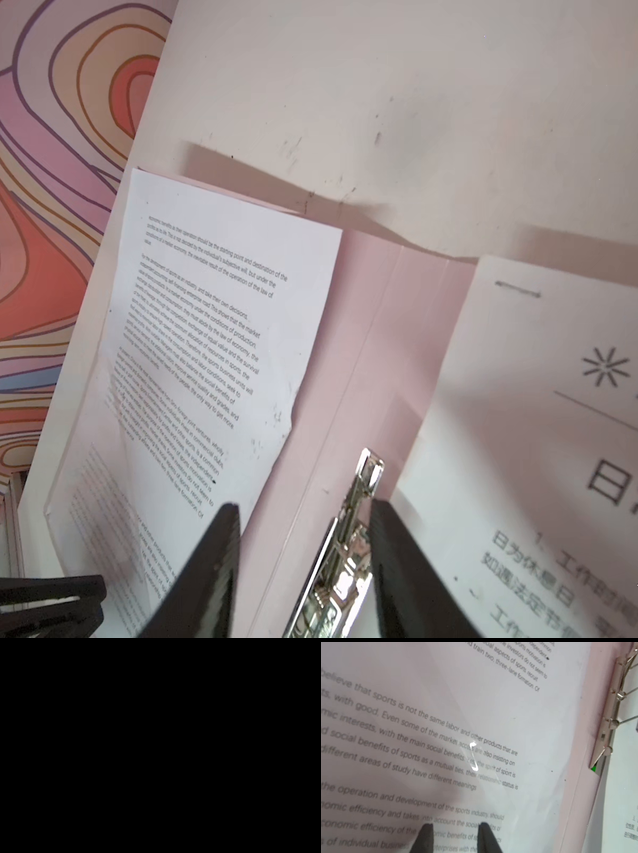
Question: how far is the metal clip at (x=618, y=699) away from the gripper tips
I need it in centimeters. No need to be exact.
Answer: 18cm

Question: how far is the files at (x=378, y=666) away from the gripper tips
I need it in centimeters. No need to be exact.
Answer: 8cm

